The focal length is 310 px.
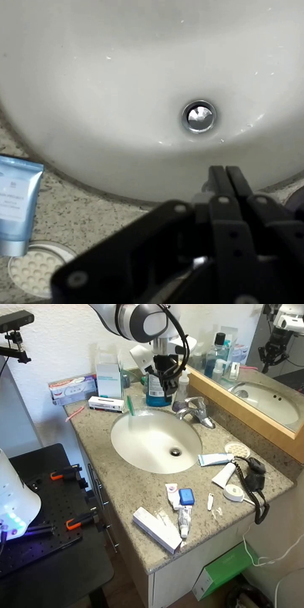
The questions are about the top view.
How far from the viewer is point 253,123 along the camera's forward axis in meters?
0.349

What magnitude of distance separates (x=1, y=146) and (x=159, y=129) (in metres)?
0.169

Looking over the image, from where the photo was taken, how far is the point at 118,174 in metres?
0.371

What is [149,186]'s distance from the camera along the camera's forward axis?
373mm

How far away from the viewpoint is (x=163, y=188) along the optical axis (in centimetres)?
37.3

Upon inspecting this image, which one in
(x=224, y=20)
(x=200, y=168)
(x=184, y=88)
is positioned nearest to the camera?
(x=224, y=20)

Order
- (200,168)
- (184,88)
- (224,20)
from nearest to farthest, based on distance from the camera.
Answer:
(224,20), (184,88), (200,168)

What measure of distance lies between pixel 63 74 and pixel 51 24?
0.049 metres

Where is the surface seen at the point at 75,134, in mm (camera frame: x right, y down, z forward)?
(-87, -20, 359)

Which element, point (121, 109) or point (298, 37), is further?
point (121, 109)

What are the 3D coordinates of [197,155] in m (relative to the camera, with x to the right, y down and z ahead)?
(0.055, 0.004, 0.369)

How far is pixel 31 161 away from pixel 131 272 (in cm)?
26.9

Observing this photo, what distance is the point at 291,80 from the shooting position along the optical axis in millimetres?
319

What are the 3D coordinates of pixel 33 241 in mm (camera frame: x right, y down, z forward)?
(-144, 109, 384)

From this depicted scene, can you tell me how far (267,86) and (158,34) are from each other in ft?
0.418

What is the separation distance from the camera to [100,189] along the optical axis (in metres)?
0.366

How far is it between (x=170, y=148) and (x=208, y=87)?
85mm

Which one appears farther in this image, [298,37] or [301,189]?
[301,189]

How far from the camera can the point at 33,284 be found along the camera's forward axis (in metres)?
0.402

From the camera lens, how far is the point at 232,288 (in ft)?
0.237

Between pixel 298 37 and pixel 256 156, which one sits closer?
pixel 298 37

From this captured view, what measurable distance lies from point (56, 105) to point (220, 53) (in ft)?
0.596

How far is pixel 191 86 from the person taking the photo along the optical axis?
1.088ft
